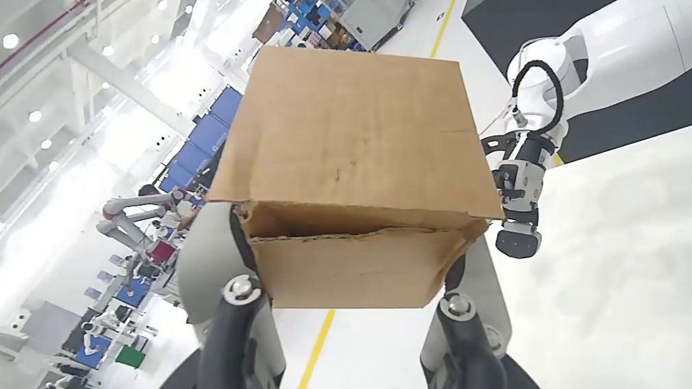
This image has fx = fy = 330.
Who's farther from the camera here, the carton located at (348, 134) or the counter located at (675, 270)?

The counter.

